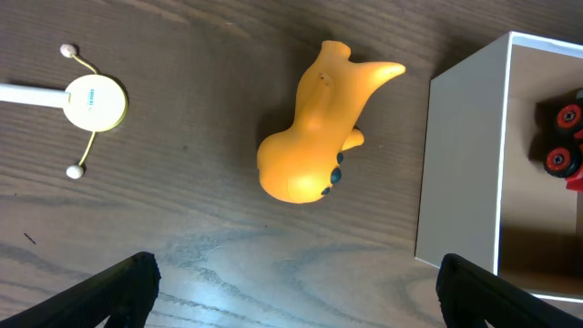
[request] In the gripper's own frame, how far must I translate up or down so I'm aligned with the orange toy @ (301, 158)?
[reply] down by 0.022 metres
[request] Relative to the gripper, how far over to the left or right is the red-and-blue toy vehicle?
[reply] right by 0.263 metres
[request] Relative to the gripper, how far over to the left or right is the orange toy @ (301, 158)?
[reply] right by 0.006 metres
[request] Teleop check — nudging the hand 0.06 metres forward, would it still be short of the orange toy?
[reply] yep
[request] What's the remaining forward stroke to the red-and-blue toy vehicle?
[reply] 0.185 metres
